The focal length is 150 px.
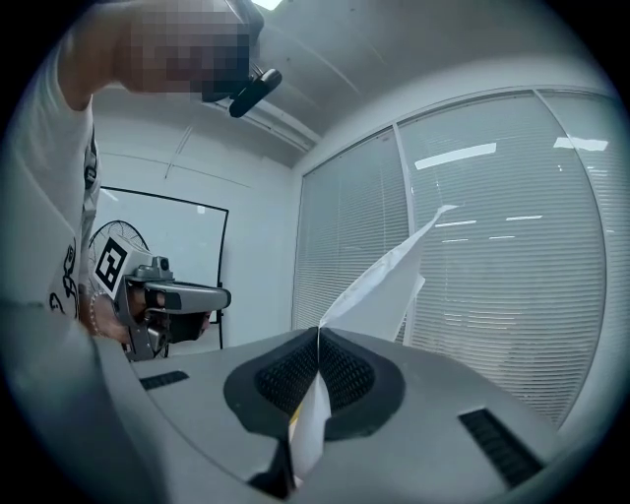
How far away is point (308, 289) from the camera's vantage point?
1269mm

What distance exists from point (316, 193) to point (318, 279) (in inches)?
32.13

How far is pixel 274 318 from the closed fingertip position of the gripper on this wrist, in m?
1.606

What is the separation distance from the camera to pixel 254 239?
1.436 meters

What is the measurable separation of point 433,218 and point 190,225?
1570 millimetres

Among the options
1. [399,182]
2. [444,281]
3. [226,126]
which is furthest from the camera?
[226,126]

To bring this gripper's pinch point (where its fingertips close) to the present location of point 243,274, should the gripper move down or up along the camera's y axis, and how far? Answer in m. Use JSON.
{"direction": "down", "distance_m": 0.162}

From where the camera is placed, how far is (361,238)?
3.173ft

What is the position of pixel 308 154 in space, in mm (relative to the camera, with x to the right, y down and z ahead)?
(-95, -1195, 1620)

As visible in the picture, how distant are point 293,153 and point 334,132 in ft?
2.040

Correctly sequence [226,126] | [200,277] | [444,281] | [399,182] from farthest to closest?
[226,126] > [200,277] > [399,182] > [444,281]

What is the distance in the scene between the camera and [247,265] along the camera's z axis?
1.385m

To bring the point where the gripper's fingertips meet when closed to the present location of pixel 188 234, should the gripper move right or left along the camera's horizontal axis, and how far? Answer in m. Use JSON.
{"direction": "left", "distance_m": 0.939}

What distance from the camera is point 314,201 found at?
140.0 cm

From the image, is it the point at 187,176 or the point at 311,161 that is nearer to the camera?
the point at 187,176

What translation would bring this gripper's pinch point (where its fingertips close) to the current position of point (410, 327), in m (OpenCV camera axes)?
(0.488, 0.331, 0.530)

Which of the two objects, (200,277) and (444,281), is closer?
(444,281)

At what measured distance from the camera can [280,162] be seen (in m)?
1.630

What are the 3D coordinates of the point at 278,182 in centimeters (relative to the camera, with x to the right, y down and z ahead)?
(-44.5, -80.9, 161.0)

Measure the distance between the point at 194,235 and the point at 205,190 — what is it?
54.5cm

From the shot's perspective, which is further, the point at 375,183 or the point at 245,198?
the point at 245,198

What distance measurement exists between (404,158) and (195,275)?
5.444 feet

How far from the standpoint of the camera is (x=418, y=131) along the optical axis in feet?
2.326

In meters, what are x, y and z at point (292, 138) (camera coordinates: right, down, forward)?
(-0.268, -1.297, 1.443)

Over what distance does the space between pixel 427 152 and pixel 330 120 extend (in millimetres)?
1345

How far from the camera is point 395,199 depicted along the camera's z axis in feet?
2.710

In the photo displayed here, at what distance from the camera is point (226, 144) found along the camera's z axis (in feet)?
4.155
